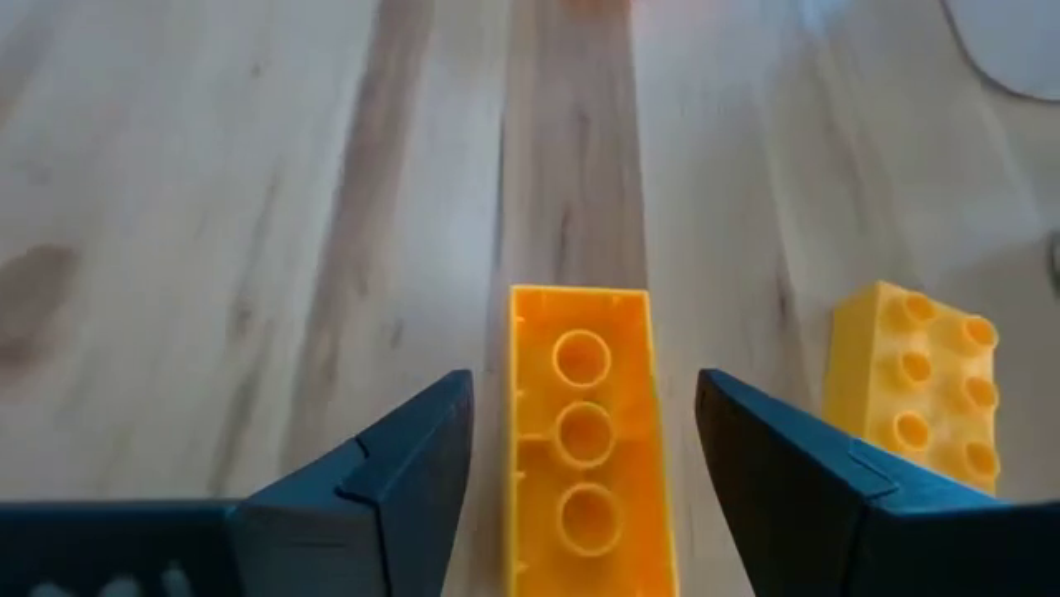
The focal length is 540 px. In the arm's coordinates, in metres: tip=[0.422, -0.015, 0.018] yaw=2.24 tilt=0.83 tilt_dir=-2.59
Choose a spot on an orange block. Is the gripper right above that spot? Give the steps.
Orange block: pixel (578, 398)
Spot straight below the gripper: (587, 397)
Error right in the picture ~ -0.002 m
Error up in the picture ~ 0.000 m
Picture right, in the arm's axes = (cos(yaw), sin(yaw)) = (cos(2.24), sin(2.24)) = (-0.620, 0.784)
Picture up, in the arm's axes = (-sin(yaw), cos(yaw)) = (-0.784, -0.620)
Move = error right * picture right + error up * picture up = -0.002 * (-0.620, 0.784) + 0.000 * (-0.784, -0.620) = (0.001, -0.002) m
New position = tip + move = (0.422, -0.015) + (0.001, -0.002) = (0.423, -0.017) m
Distance to move = sqrt(0.001**2 + (-0.002)**2) = 0.002 m
Lined up (within 0.02 m)? 0.002 < 0.02, so yes
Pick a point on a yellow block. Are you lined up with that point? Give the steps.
Yellow block: pixel (911, 382)
Spot straight below the gripper: (587, 397)
Error right in the picture ~ 0.076 m
Error up in the picture ~ 0.006 m
Picture right, in the arm's axes = (cos(yaw), sin(yaw)) = (cos(2.24), sin(2.24)) = (-0.620, 0.784)
Picture up, in the arm's axes = (-sin(yaw), cos(yaw)) = (-0.784, -0.620)
Move = error right * picture right + error up * picture up = 0.076 * (-0.620, 0.784) + 0.006 * (-0.784, -0.620) = (-0.052, 0.056) m
New position = tip + move = (0.422, -0.015) + (-0.052, 0.056) = (0.370, 0.041) m
Distance to move = sqrt((-0.052)**2 + 0.056**2) = 0.076 m
Lined up (within 0.02 m)? 0.076 >= 0.02, so no
